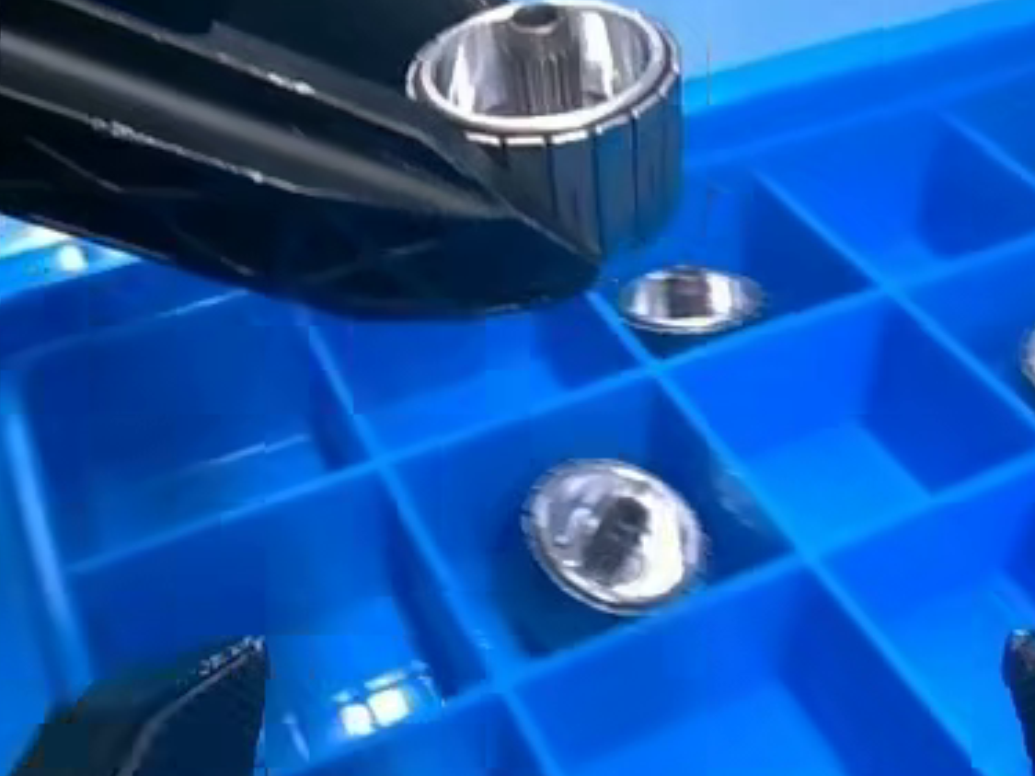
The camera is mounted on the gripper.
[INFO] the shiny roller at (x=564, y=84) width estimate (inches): 1.3
